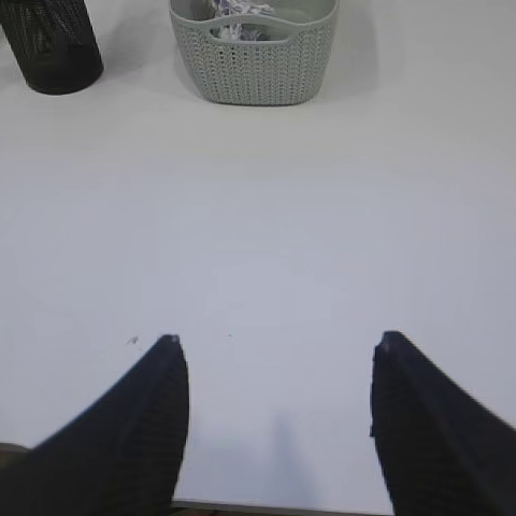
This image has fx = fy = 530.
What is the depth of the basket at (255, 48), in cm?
48.4
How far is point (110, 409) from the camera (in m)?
0.09
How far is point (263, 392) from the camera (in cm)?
33.9
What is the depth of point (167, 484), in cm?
10.1
